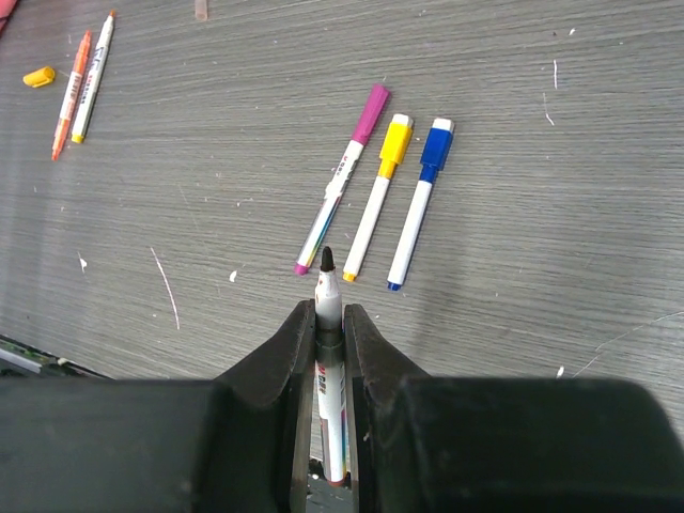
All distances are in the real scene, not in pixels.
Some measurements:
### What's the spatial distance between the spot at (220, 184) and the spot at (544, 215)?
9.5 inches

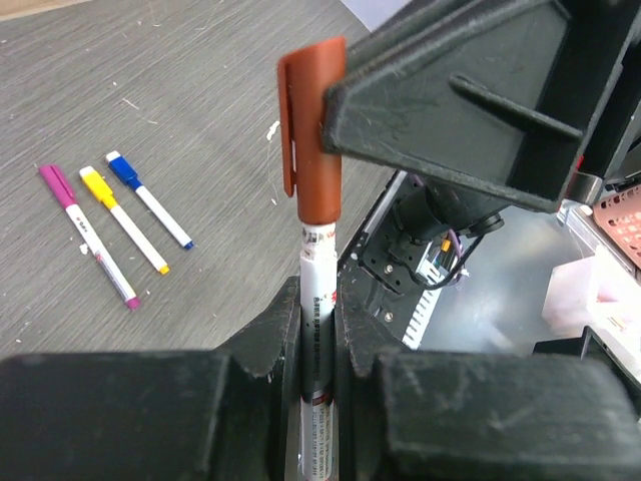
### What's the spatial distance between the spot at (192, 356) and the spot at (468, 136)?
3.7 inches

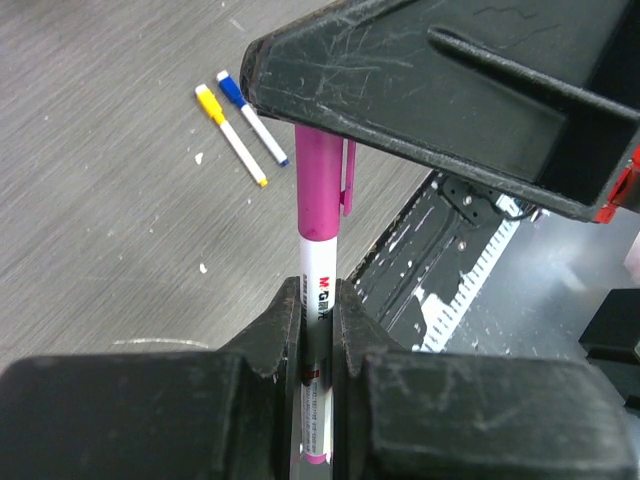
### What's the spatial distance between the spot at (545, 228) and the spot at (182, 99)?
18.6 inches

